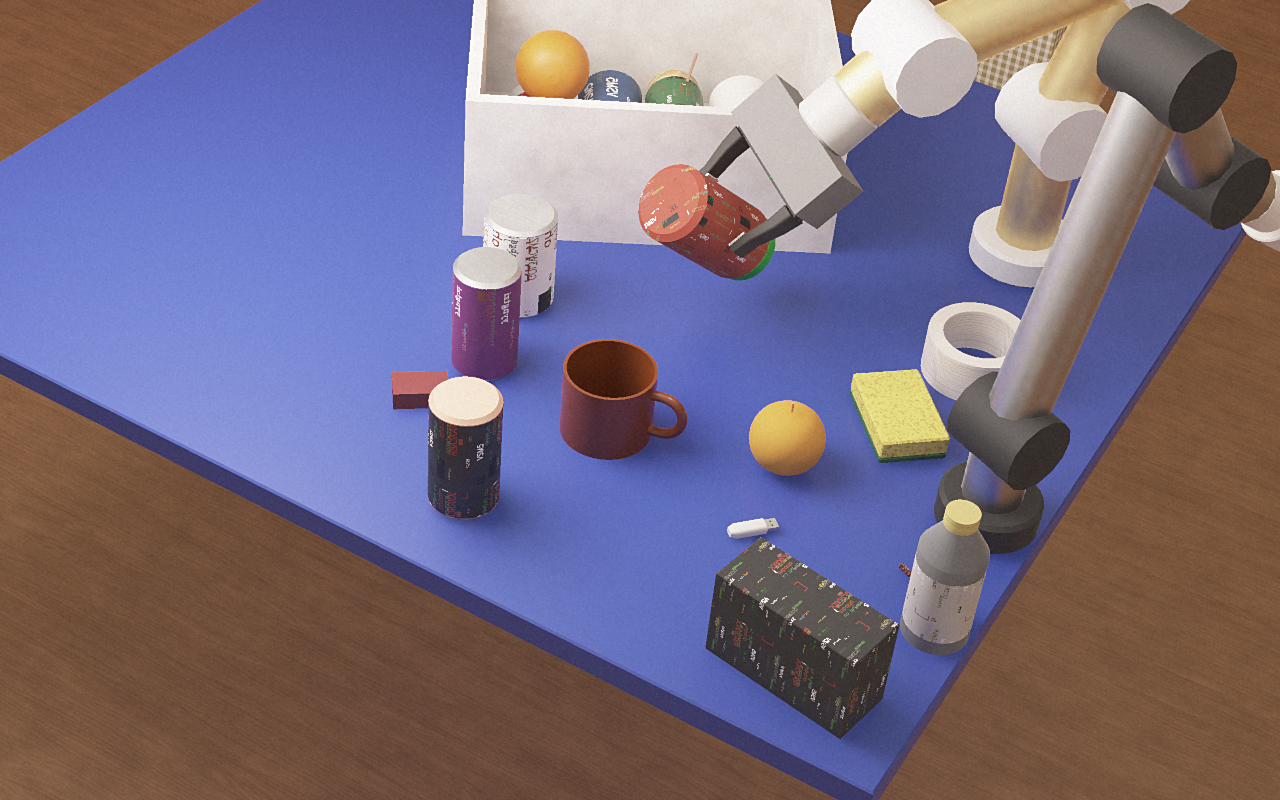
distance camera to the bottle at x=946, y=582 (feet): 6
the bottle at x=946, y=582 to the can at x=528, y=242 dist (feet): 2
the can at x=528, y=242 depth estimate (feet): 7
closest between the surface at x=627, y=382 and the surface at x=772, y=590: surface at x=772, y=590
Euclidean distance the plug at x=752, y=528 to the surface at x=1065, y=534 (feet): 4
